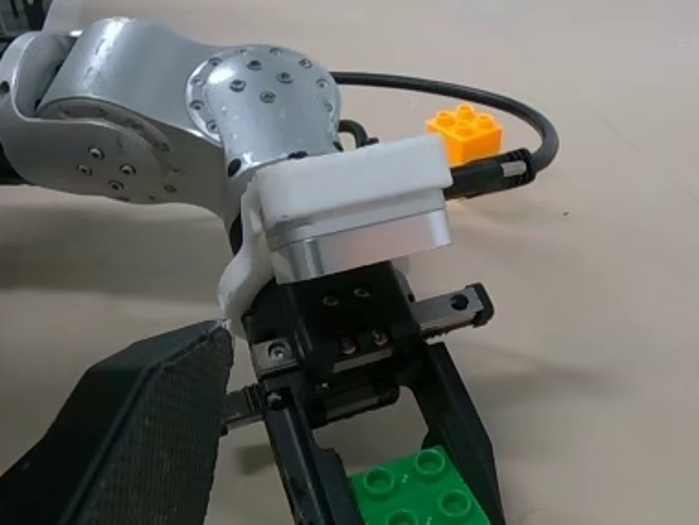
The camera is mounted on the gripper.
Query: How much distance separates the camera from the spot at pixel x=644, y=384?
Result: Approx. 10.6 inches
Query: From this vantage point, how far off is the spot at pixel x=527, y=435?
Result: Approx. 9.9 inches
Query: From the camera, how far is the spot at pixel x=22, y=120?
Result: Approx. 10.0 inches
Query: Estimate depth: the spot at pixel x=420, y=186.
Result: Approx. 6.9 inches
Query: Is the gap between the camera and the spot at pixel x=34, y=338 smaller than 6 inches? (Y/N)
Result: N
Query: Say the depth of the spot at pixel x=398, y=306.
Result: Approx. 8.7 inches
